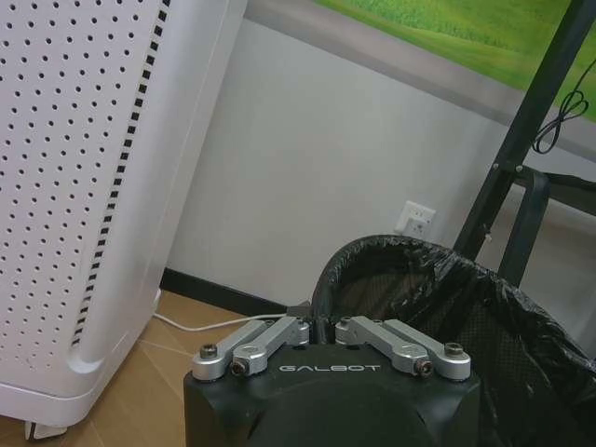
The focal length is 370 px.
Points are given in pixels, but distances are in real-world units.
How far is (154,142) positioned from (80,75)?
3.38 inches

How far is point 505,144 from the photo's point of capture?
78.1cm

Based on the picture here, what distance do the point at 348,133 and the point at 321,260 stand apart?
32.3 cm

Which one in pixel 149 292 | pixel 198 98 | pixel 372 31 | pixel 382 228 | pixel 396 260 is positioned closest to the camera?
pixel 396 260

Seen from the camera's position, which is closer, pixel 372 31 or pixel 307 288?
pixel 372 31

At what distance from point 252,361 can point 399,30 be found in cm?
88.2

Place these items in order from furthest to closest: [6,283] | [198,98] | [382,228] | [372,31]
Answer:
1. [382,228]
2. [372,31]
3. [198,98]
4. [6,283]

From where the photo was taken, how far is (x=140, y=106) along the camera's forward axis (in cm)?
36.1

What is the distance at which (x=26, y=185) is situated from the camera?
360 mm

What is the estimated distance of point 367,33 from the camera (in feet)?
2.695

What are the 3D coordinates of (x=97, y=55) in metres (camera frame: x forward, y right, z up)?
(0.336, -0.188, 0.162)

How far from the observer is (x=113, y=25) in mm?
331

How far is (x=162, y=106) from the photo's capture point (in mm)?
366

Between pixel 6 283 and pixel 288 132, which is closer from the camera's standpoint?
pixel 6 283

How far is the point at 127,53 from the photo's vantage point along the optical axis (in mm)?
341

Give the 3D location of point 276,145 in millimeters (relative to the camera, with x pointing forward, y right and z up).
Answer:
(873, -56, 201)

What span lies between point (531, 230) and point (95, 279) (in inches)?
27.85

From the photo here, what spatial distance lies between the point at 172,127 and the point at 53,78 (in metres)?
0.114

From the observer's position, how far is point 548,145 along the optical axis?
903 mm

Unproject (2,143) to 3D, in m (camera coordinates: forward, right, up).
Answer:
(0.349, -0.287, 0.083)

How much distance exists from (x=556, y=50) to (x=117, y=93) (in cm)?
81.9

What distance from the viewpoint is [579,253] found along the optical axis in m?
0.987
